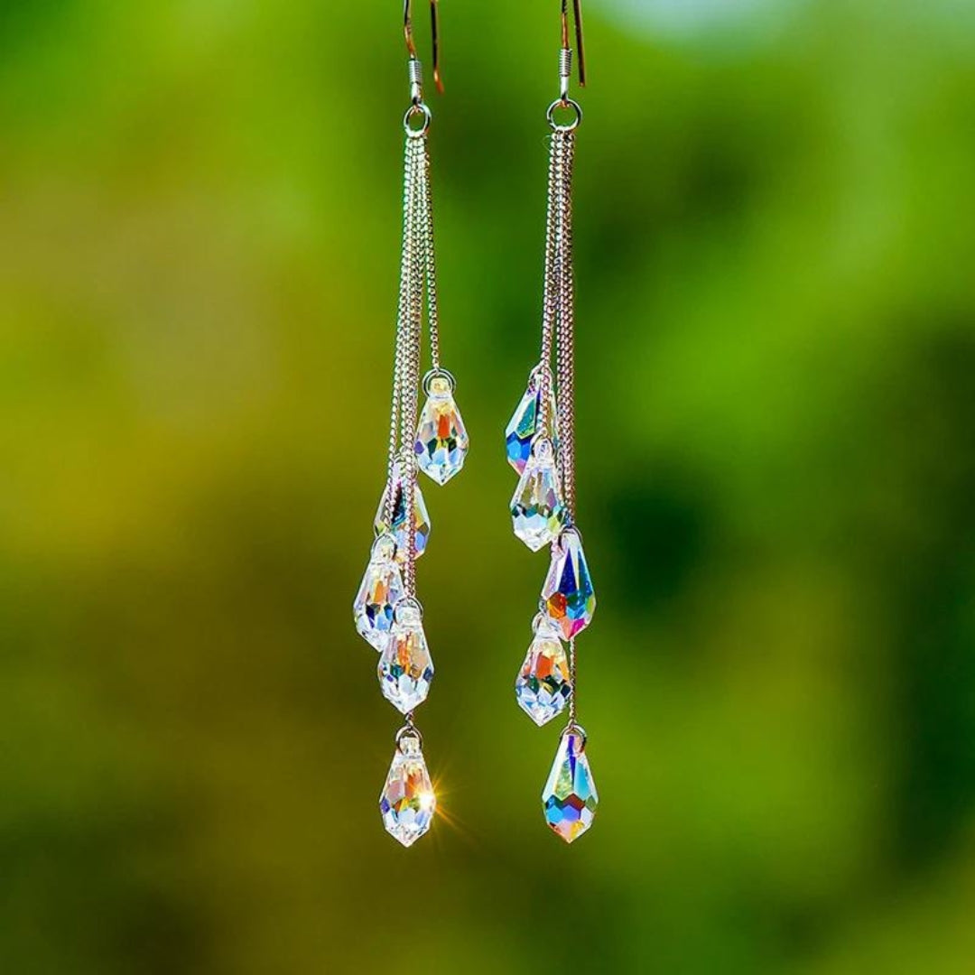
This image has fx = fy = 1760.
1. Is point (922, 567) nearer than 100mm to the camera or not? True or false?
False.
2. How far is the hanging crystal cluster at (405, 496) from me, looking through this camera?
Approx. 185mm.
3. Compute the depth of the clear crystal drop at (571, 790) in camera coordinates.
Approx. 195mm.
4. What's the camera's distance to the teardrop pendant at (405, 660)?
Approx. 184mm.
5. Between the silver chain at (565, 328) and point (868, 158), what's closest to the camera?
The silver chain at (565, 328).
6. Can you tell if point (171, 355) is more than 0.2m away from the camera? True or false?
True.
